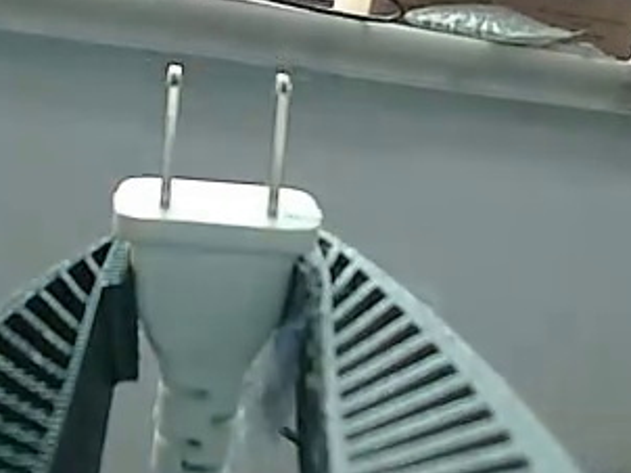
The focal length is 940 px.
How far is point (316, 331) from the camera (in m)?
0.108
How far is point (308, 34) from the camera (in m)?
0.457
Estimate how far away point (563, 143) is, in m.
0.550
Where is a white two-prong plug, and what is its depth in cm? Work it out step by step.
Pixel: (216, 245)
Edge pixels: (116, 235), (285, 303)
Apparent size = sqrt((285 - 116)**2 + (303 - 235)**2) = 182 px
Actual size ~ 2.5 cm
Distance from the camera = focal length * actual size / apparent size = 940 * 2.5 / 182 = 12.9 cm
